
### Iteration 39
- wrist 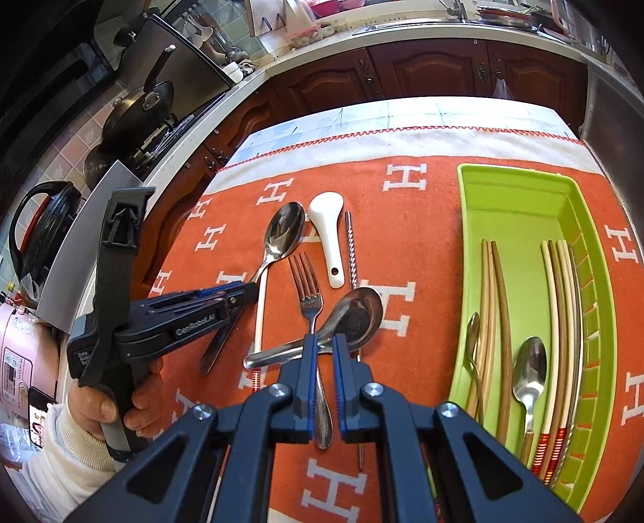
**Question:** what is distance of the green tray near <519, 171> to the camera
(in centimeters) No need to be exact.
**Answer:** approximately 14 cm

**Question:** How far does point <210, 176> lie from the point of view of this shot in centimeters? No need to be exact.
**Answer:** approximately 52 cm

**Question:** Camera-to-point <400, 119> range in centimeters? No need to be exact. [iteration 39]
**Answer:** approximately 31 cm


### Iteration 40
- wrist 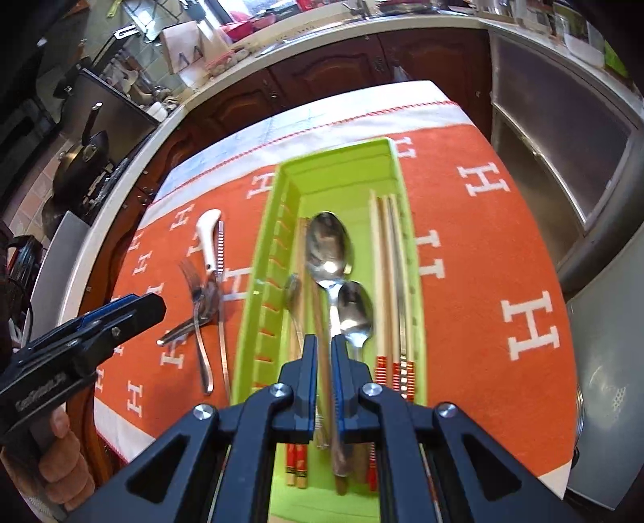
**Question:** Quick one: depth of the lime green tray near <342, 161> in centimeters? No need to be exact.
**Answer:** approximately 23 cm

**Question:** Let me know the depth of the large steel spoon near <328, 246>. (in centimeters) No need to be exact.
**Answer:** approximately 19 cm

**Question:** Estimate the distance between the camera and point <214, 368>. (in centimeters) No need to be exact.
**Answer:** approximately 21 cm

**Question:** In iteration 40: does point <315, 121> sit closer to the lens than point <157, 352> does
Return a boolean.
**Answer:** false


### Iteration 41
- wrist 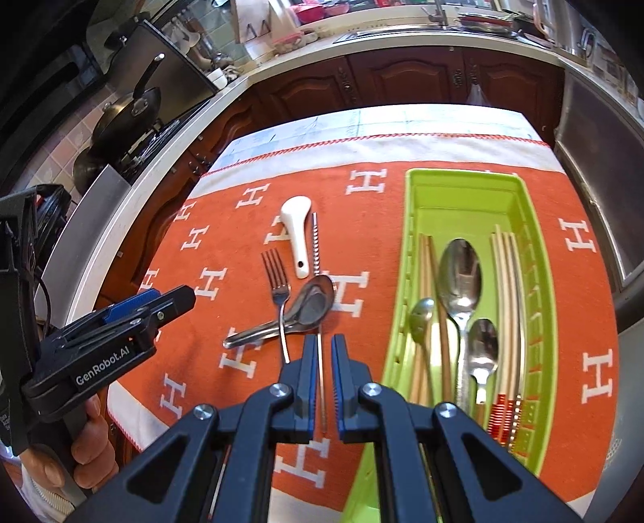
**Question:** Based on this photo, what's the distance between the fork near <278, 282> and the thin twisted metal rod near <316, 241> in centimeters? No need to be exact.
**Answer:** approximately 6 cm

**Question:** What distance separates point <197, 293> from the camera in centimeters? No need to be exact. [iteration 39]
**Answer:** approximately 21 cm

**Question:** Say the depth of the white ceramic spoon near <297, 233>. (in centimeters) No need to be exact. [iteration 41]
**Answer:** approximately 26 cm


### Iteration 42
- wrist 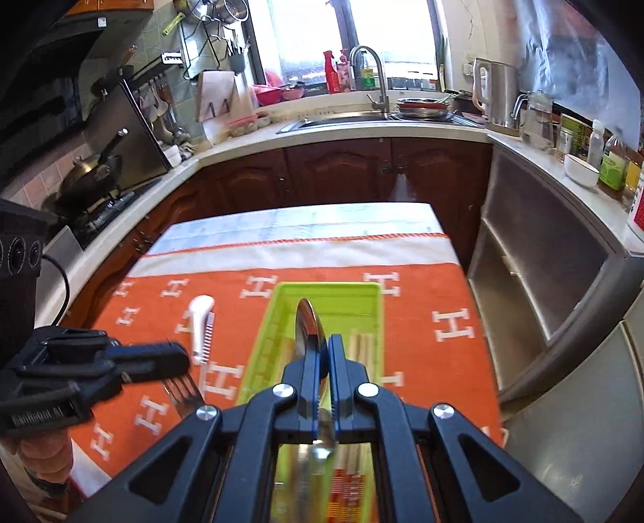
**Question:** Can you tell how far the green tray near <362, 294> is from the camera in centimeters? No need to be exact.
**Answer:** approximately 27 cm

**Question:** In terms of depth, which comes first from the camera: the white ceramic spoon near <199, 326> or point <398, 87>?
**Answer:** the white ceramic spoon near <199, 326>

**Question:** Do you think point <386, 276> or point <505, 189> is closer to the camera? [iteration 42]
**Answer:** point <386, 276>

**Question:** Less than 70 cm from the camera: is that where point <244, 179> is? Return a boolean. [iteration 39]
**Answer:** true

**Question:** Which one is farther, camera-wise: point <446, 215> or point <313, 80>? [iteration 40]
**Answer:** point <313, 80>

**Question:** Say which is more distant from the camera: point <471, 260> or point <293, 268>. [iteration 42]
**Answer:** point <471, 260>

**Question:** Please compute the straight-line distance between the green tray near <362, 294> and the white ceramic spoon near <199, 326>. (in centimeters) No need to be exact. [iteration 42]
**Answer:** approximately 22 cm

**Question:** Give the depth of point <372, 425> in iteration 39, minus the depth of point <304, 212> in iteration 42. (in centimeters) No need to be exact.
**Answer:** -44 cm

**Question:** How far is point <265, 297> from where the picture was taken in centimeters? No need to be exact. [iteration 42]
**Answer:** approximately 34 cm

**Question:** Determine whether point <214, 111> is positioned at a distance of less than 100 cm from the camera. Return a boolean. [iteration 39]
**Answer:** true

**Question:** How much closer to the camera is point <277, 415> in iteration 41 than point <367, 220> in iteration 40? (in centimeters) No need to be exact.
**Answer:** 15 cm

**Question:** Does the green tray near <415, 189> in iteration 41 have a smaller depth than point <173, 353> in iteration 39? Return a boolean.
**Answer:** true

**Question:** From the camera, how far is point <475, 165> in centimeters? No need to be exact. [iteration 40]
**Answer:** approximately 21 cm

